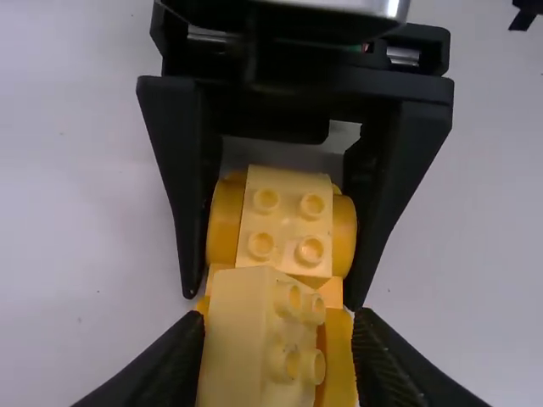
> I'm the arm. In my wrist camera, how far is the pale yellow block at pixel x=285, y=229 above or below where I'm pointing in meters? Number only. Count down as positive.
-0.016
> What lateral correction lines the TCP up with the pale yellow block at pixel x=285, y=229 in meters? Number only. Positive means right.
0.002
